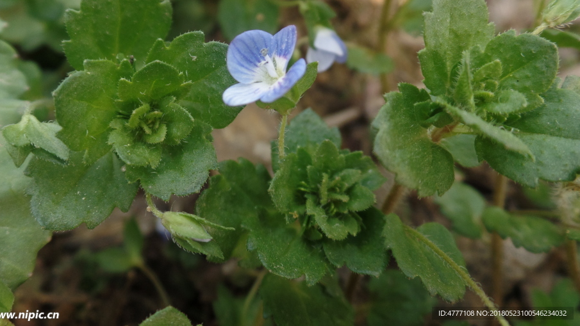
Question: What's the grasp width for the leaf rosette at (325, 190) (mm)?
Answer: Approximately 12 mm.

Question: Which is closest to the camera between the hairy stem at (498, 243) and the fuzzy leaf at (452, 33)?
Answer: the fuzzy leaf

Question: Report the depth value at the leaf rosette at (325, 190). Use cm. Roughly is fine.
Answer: About 8 cm from the camera.

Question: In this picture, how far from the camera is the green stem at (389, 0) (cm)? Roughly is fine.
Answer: 12 cm.

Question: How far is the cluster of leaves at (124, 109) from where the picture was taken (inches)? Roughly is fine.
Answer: 3 in or so.

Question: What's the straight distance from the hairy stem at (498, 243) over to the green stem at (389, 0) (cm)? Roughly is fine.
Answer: 4 cm or so.

